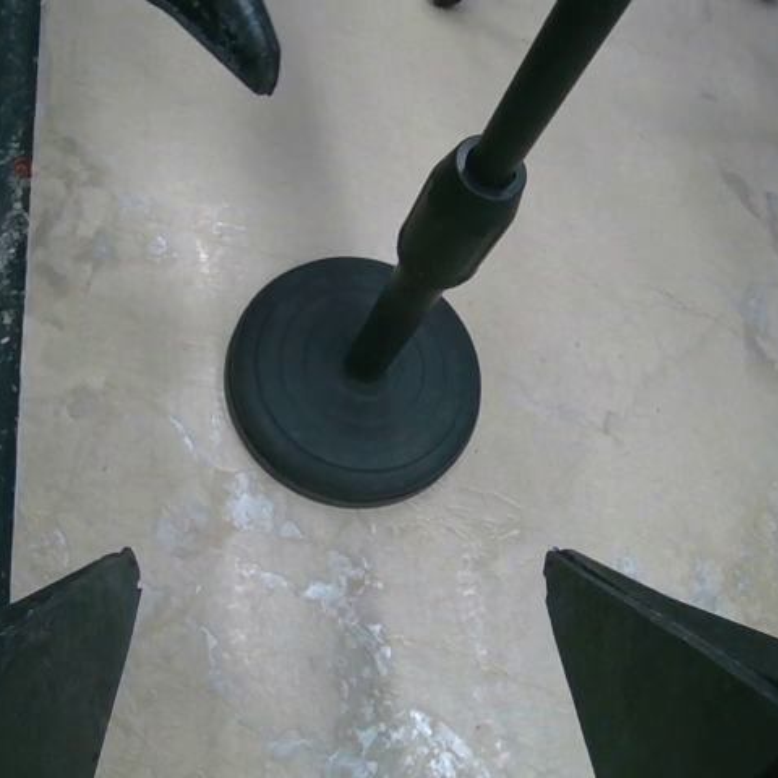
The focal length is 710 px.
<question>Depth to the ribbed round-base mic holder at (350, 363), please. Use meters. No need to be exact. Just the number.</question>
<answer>0.28</answer>
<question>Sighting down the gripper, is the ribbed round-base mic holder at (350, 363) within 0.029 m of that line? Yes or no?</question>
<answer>No</answer>
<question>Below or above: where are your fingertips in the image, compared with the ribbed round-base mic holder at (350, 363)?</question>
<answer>Below</answer>
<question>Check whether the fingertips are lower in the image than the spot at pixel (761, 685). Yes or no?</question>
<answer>No</answer>
